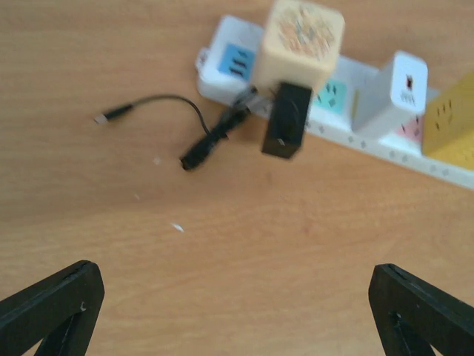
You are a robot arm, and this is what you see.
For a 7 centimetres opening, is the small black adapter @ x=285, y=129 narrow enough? yes
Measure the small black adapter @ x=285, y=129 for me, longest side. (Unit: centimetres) Around 5.4 centimetres, longest side.
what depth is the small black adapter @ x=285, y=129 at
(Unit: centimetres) I'd say 20.4 centimetres.
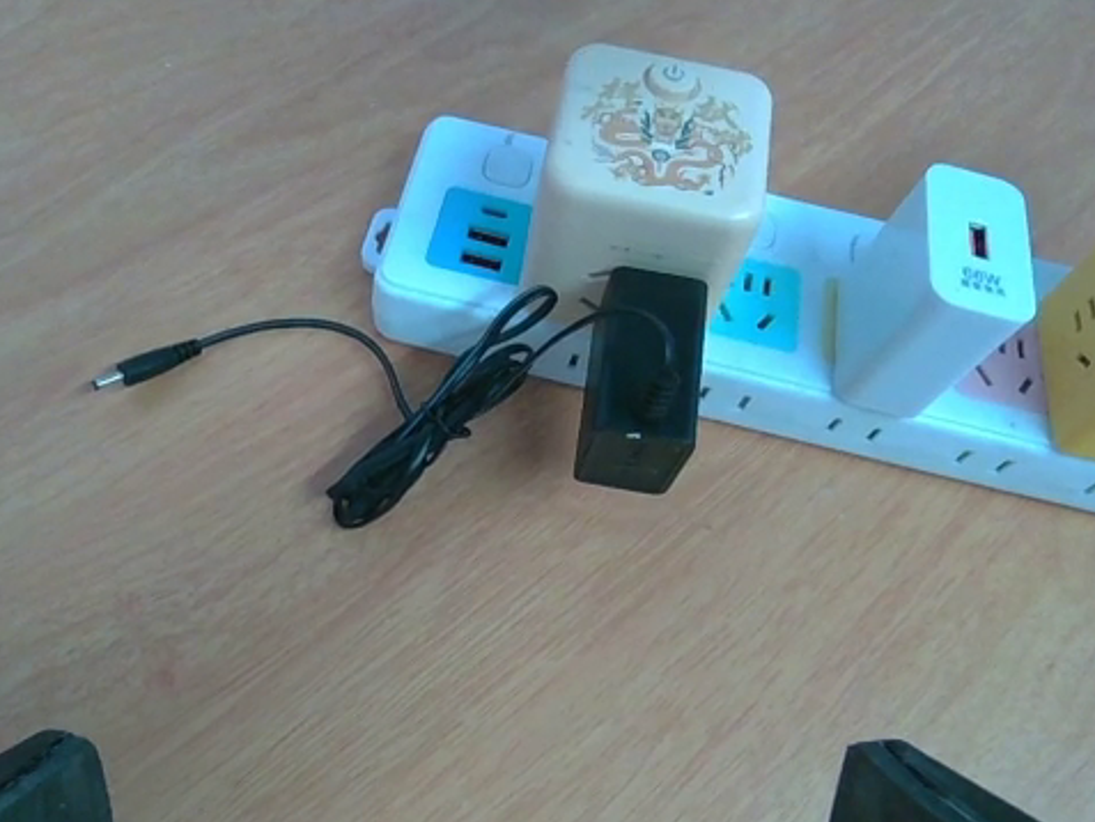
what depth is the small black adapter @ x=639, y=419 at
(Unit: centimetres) I'd say 21.8 centimetres.
